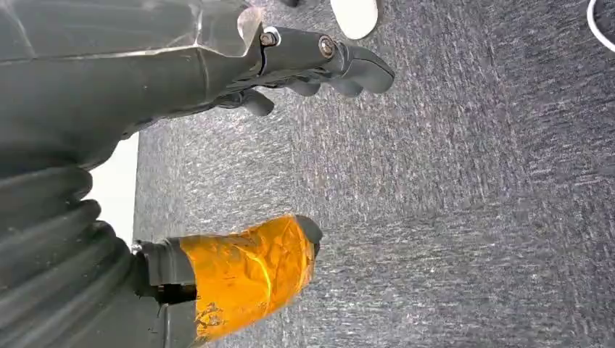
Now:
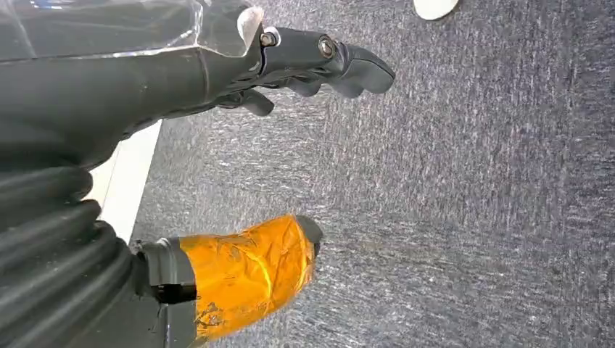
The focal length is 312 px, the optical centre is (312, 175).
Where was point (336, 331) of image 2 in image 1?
out of view
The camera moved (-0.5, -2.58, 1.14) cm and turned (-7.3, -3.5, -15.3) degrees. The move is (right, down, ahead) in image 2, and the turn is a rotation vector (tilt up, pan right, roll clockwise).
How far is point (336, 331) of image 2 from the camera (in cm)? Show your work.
Same point in image 1: out of view, so can't triangulate
Depth by eye ≈ 56.7 cm
